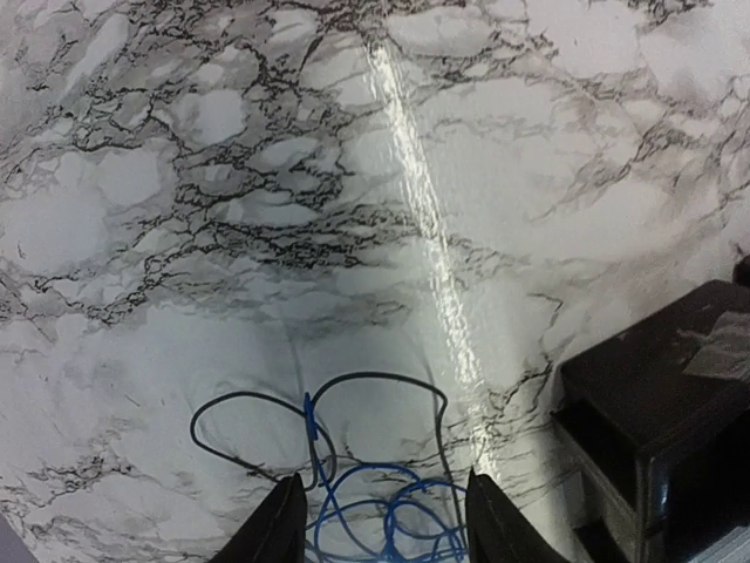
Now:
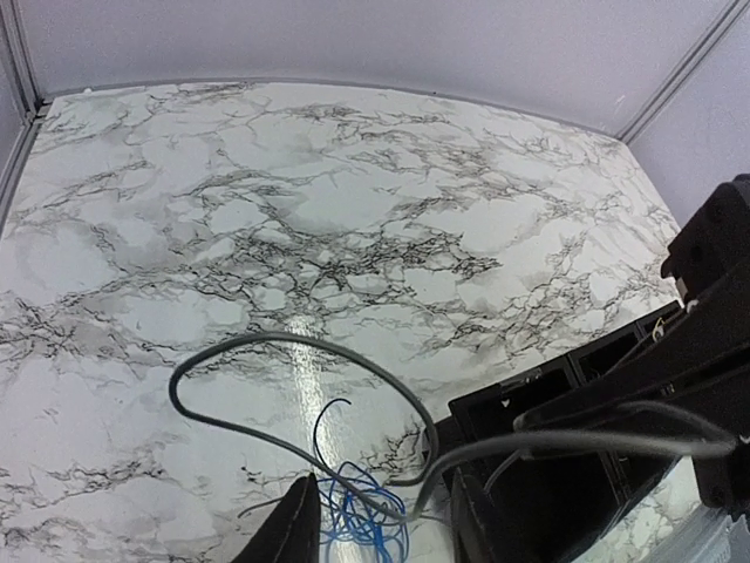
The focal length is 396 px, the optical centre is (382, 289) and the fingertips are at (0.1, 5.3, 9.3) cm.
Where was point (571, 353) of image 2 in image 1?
out of view
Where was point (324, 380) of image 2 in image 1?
[353, 288]
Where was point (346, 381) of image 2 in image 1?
[404, 283]
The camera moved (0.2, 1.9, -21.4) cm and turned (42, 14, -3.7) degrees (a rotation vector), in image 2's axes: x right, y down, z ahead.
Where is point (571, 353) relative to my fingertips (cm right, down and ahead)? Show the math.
In image 1: out of view, so can't triangulate
Depth by eye ≈ 30.5 cm
Right of the camera ≈ 15.9 cm
Down from the camera ≈ 5.4 cm
Offset = (right, down, depth) − fingertips = (15.9, 5.4, 30.5) − (0.1, 5.3, 9.3) = (15.8, 0.1, 21.2) cm
Would closing now pinch that exact spot? no
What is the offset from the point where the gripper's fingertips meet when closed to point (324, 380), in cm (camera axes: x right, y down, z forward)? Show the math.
In image 1: (353, 288)
Lens distortion: small
With the camera's turn undone = (353, 288) rotated by (-42, -14, 3.7) degrees = (205, 650)
Disparity in y = 650 − 380 = 270 px
Pixels from centre = 650 − 289 = 361 px
Depth = (focal length × move down − pixels from centre × move ahead) ÷ disparity = (396 × 1.9 − 361 × (-21.4)) ÷ 270 = (752.4 − (-7725.4)) ÷ 270 = 8477.8 ÷ 270 = 31.4 cm
Right of the camera ≈ -4.8 cm
Down from the camera ≈ 7.4 cm
Offset = (right, down, depth) − fingertips = (-4.8, 7.4, 31.4) − (0.1, 5.3, 9.3) = (-4.9, 2.1, 22.1) cm
Would closing now pinch that exact spot? no
